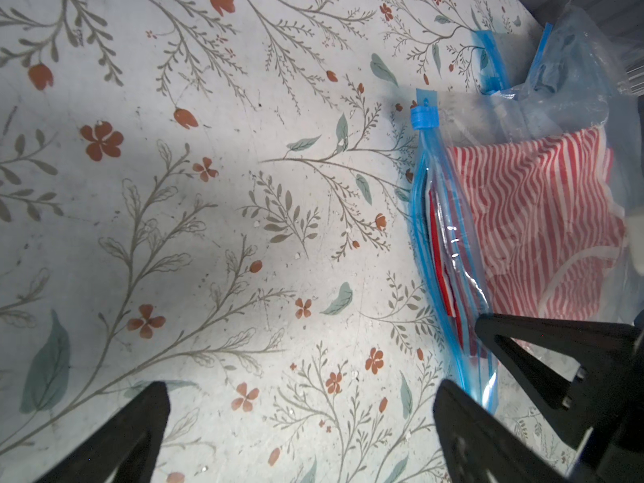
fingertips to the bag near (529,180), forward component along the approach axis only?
~0.190 m

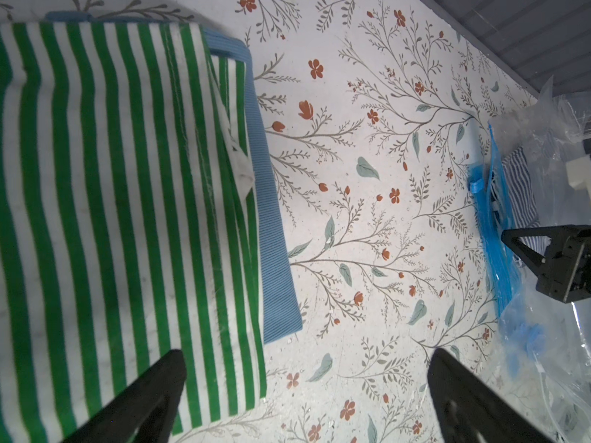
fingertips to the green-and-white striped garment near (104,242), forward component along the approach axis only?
~0.032 m

